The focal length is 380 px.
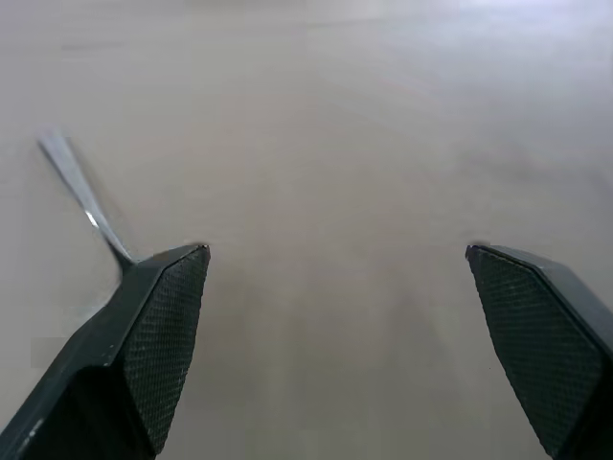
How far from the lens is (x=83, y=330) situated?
0.062 metres

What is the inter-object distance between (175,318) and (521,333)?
7.0 centimetres

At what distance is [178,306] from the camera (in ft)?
0.250

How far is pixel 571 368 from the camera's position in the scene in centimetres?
6.3

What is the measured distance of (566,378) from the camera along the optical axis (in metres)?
0.064

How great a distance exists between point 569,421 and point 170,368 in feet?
0.233

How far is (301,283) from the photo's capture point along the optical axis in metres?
0.127

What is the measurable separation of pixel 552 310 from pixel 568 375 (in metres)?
0.011

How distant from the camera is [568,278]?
71 mm

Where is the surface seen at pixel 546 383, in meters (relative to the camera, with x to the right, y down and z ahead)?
(0.042, 0.029, 0.070)

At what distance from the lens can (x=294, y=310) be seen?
0.119m

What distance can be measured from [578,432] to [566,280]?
0.026 metres

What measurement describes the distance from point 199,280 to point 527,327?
2.89 inches

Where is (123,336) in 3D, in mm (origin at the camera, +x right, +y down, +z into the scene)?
(-31, 17, 60)

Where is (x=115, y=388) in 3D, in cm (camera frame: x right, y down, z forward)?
(-3.0, 2.4, 5.6)

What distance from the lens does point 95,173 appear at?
0.155 meters

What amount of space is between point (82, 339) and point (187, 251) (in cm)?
3.3

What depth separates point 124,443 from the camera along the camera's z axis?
0.062 metres
